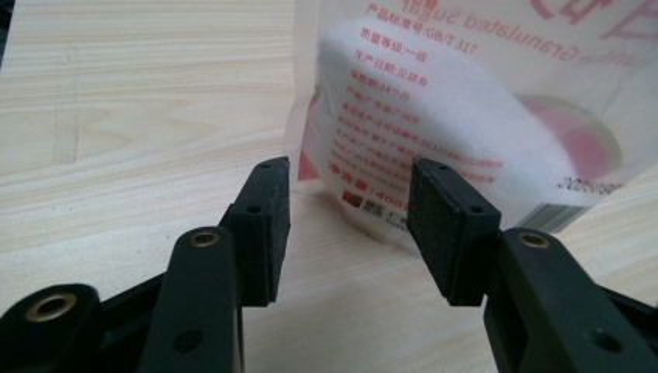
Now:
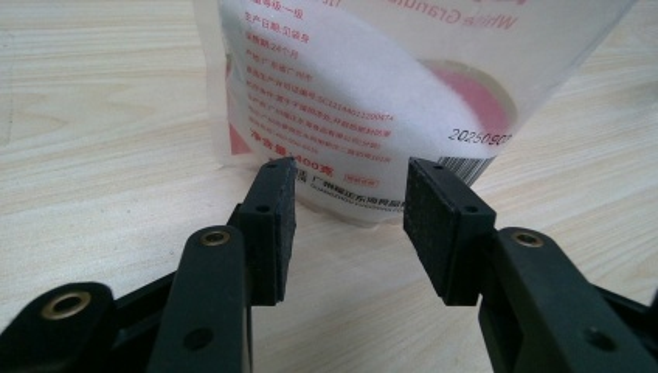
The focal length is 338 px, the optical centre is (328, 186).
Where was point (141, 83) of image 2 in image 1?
[201, 99]
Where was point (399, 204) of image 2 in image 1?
hidden
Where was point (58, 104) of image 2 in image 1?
[120, 121]
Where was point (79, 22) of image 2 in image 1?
[138, 33]
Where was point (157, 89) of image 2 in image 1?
[216, 106]
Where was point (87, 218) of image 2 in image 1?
[154, 244]
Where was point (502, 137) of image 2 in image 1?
[610, 186]
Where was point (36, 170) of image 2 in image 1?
[102, 190]
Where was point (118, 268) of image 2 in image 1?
hidden
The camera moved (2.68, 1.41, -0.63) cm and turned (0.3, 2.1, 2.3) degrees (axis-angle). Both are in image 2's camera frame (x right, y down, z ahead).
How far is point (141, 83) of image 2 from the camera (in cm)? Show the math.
Match in image 1: (201, 99)
Lens distortion: small
Without the rotation = (201, 99) rotated by (-0.3, -2.1, -2.3) degrees = (183, 105)
Disparity in x = 183 - 141 = 42 px
Pixels from centre = 183 - 328 = -145 px
Depth = (focal length × move right - pixels from centre × move ahead) / disparity = (338 × 2.68 - (-145) × (-0.63)) / 42 = (905.84 - 91.35) / 42 = 814.49 / 42 = 19.4 cm
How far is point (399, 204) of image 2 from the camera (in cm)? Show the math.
Match in image 1: hidden, so can't triangulate
Estimated depth ≈ 14.4 cm
